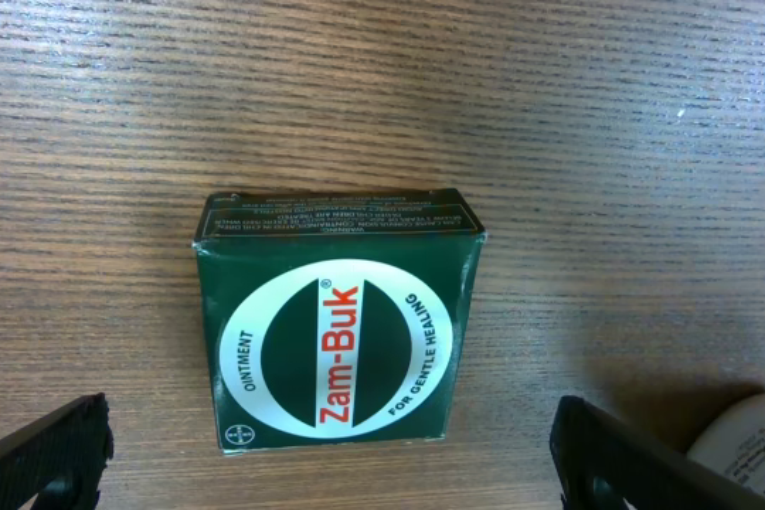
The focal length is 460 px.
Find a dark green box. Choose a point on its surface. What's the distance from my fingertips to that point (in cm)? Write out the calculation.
Where the fingertips would meet: pixel (329, 419), depth ≈ 9.5 cm
Dark green box: pixel (337, 271), depth ≈ 9.9 cm
Forward = object depth - fingertip depth = 9.9 - 9.5 = 0.4 cm
Right of the fingertips ≈ 0.2 cm
Down from the fingertips ≈ -3.0 cm
Total distance = sqrt(forward^2 + right^2 + down^2) = sqrt(0.4^2 + 0.2^2 + (-3.0)^2) = 3.0 cm
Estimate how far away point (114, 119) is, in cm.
10.8
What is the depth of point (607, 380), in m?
0.163
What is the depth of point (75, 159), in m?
0.111
